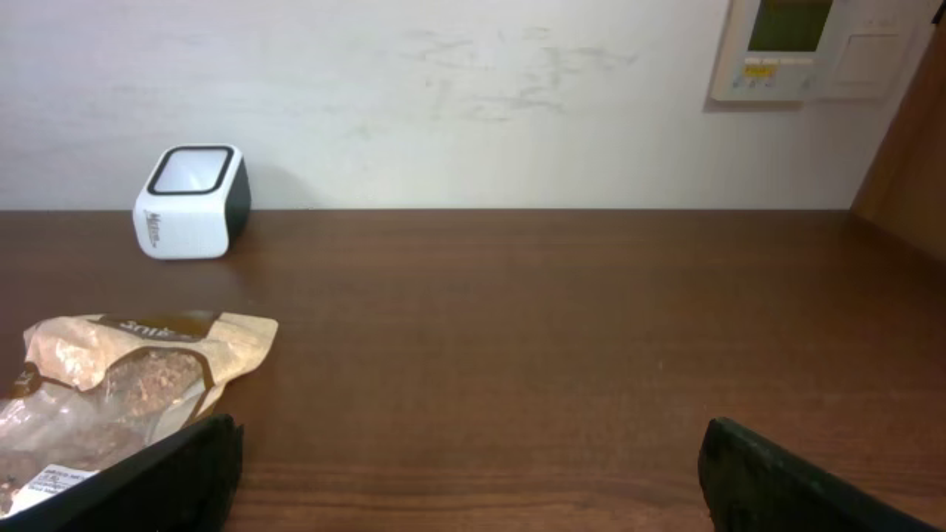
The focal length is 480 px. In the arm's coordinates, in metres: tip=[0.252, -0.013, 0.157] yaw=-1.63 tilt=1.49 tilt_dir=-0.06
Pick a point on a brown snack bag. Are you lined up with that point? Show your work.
Brown snack bag: pixel (126, 376)
Where the gripper would land if lowered vertically: below the picture
Offset right in the picture ≈ -0.215 m
Offset up in the picture ≈ 0.161 m
Picture right, in the arm's axes = (cos(yaw), sin(yaw)) = (cos(-1.63), sin(-1.63)) = (-0.059, -0.998)
Picture up, in the arm's axes = (-sin(yaw), cos(yaw)) = (0.998, -0.059)
Move = offset right * picture right + offset up * picture up = -0.215 * (-0.059, -0.998) + 0.161 * (0.998, -0.059) = (0.173, 0.205) m
New position = tip + move = (0.252, -0.013) + (0.173, 0.205) = (0.425, 0.192) m
Distance to move = sqrt(0.173^2 + 0.205^2) = 0.268 m
Lined up (within 0.02 m)? 0.268 >= 0.02, so no
